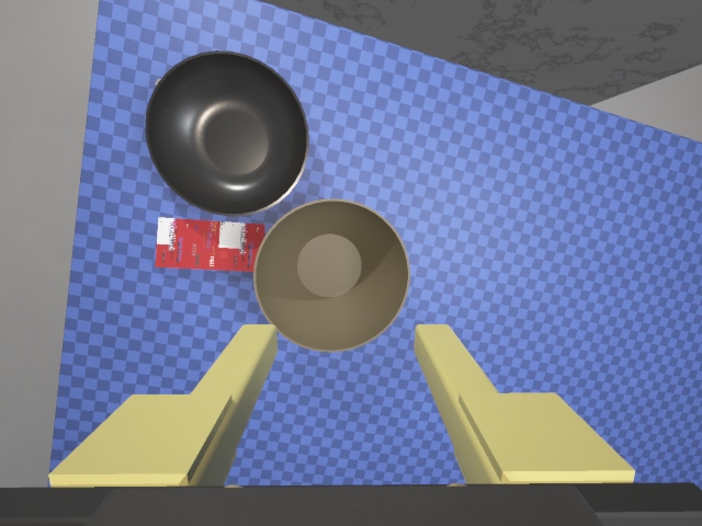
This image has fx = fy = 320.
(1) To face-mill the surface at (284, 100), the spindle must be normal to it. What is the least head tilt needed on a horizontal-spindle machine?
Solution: 41°.
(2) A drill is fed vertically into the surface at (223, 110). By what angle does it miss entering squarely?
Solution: 2°.
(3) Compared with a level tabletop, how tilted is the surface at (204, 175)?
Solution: 29°.
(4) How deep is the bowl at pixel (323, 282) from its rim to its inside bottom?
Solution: 8 centimeters.
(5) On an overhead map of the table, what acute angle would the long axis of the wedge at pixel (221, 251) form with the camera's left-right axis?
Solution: 4°.
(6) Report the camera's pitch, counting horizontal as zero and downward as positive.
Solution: 78°.
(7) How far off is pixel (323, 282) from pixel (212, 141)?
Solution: 23 centimeters.
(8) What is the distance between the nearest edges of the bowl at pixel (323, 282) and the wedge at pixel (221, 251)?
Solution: 3 centimeters.
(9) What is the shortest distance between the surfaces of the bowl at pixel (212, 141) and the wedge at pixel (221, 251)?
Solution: 3 centimeters.
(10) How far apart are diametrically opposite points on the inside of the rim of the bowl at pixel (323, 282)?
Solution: 18 centimeters.
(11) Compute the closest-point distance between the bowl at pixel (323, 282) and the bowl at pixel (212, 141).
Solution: 3 centimeters.
